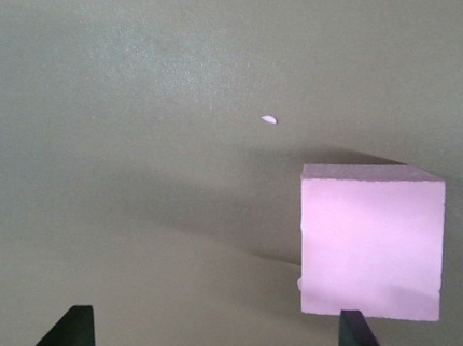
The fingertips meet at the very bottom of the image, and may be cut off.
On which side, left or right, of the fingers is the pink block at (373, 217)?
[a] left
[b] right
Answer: b
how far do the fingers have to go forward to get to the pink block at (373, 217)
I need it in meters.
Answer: 0.017 meters
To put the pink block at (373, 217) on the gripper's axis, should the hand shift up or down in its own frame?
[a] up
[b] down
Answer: a
